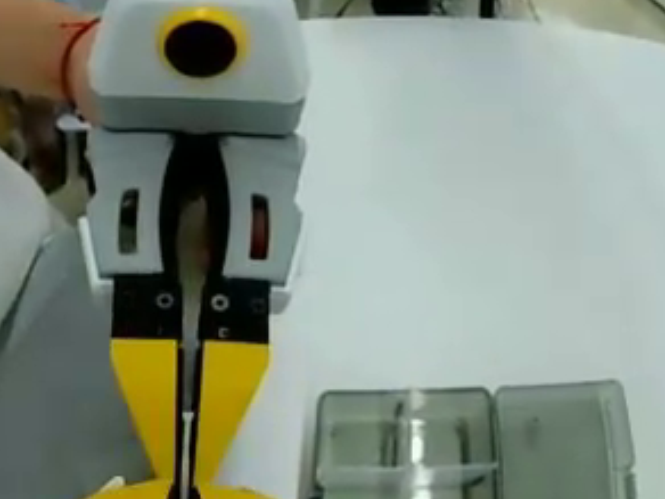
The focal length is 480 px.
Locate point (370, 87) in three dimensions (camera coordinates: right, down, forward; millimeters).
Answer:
(55, -199, 582)

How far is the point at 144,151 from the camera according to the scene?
16.1 cm

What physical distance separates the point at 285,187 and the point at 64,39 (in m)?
0.15

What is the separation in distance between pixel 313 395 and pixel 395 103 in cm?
36.5

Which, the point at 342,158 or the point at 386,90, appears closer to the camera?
the point at 342,158

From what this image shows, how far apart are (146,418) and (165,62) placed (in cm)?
10.9

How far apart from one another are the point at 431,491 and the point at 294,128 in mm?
249

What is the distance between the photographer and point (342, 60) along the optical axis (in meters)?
0.63

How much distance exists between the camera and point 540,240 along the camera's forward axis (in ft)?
1.40

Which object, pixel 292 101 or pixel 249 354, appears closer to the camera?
pixel 249 354

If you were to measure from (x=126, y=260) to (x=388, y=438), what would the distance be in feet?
0.79

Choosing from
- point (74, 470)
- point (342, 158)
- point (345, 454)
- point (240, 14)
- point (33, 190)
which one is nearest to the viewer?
point (240, 14)

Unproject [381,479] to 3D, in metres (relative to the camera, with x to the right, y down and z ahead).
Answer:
(0.041, 0.151, 0.299)

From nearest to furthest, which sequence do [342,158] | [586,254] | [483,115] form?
[586,254], [342,158], [483,115]

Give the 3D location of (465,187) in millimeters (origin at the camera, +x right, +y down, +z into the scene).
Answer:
(136, -60, 469)

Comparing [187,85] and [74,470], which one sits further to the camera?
[74,470]

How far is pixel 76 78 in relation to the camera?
0.20 metres

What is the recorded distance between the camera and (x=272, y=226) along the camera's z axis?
16.4 centimetres

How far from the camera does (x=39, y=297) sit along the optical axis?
0.756 ft

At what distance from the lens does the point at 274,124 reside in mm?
171

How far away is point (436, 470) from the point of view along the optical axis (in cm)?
29.7

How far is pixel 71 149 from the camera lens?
0.98 meters
